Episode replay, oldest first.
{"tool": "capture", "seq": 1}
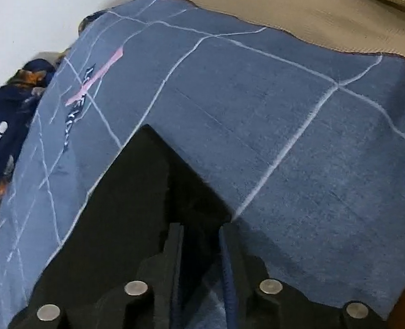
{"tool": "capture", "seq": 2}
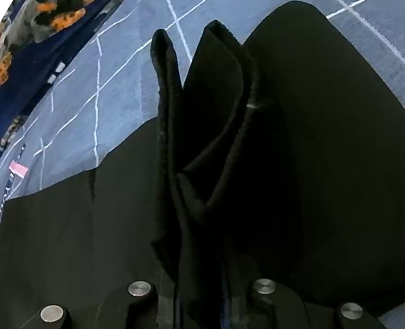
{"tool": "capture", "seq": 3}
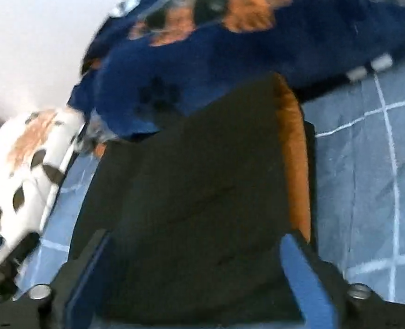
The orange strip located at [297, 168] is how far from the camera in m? 0.197 metres
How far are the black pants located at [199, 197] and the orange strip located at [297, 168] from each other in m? 0.088 metres
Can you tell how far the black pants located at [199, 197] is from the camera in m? 0.244 metres
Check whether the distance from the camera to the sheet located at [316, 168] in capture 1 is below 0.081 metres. no
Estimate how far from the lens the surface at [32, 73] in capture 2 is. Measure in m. 0.435 metres
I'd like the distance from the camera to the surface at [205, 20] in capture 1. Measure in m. 0.248 metres
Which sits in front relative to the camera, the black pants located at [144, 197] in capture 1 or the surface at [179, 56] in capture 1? the black pants located at [144, 197] in capture 1
